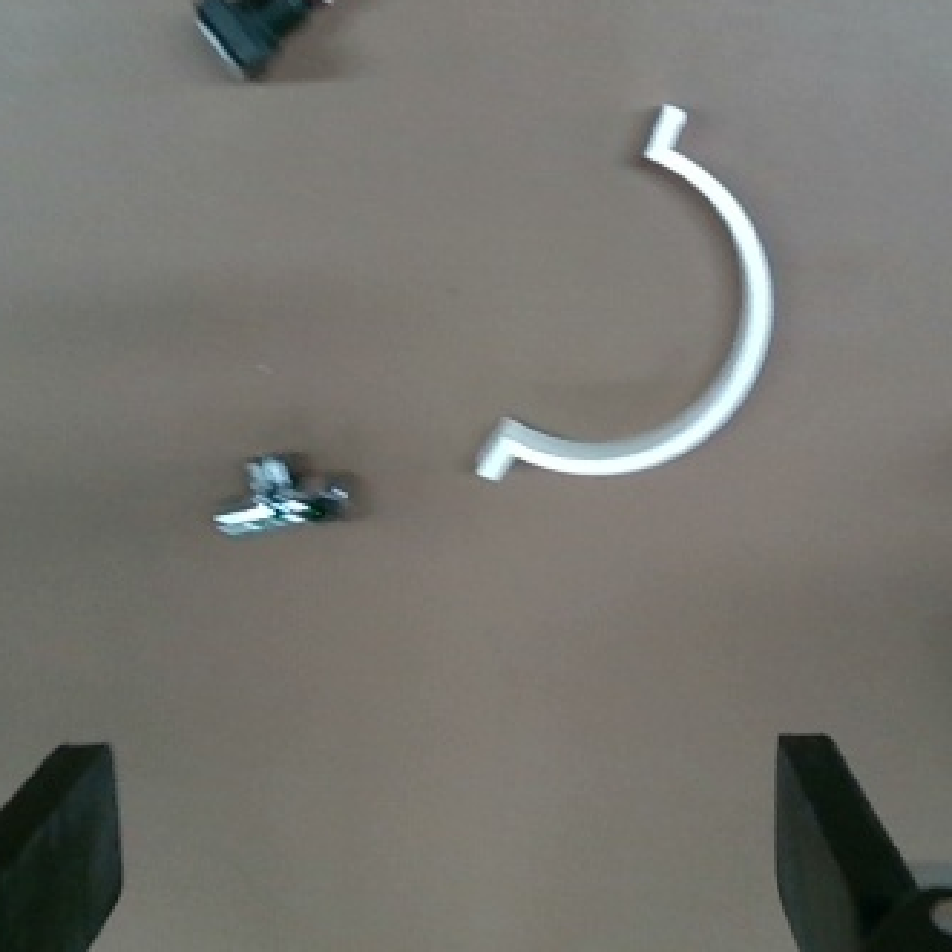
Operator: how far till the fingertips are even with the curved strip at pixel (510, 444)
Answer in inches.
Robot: 14.7
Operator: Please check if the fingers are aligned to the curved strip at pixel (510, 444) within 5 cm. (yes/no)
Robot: yes
